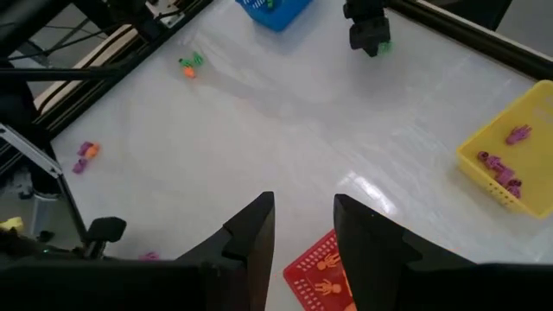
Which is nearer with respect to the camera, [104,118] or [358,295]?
[358,295]

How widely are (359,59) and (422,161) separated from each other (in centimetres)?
22.9

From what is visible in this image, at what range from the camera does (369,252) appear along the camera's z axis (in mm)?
73

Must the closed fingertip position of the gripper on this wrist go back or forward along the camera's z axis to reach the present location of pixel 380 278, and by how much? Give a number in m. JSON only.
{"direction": "back", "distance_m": 0.041}

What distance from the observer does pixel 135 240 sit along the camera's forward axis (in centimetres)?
51.0

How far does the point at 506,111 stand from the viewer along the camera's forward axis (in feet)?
1.15

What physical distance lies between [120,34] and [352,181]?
2.427ft

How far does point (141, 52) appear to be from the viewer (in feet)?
2.28

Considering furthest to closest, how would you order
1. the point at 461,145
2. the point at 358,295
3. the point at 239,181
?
the point at 239,181, the point at 461,145, the point at 358,295

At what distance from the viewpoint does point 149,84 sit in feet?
2.18

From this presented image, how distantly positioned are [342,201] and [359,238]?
1.8cm

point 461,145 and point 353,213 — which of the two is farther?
point 461,145

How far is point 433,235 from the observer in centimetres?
36.8

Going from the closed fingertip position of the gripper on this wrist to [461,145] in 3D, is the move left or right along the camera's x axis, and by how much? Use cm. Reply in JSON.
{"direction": "right", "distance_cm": 22.5}

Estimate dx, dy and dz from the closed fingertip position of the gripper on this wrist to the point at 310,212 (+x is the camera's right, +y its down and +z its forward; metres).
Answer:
(0.036, 0.066, 0.320)

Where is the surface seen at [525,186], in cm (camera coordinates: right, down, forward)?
(31.6, 3.7, 35.6)

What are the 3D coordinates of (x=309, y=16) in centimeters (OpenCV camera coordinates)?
(6.4, -30.3, 60.1)

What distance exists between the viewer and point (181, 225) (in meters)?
0.49

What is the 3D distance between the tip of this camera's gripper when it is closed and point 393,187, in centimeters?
33.7

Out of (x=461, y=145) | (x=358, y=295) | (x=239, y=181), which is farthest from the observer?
(x=239, y=181)

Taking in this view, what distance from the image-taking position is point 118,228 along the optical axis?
440 millimetres

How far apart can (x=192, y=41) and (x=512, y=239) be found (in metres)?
0.72

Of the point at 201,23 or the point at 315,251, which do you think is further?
the point at 201,23

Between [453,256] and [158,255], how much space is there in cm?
51.3

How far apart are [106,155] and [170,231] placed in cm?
26.2

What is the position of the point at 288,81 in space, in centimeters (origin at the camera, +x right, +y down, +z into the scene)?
(1.6, -14.8, 54.9)

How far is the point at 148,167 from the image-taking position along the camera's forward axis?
56.8cm
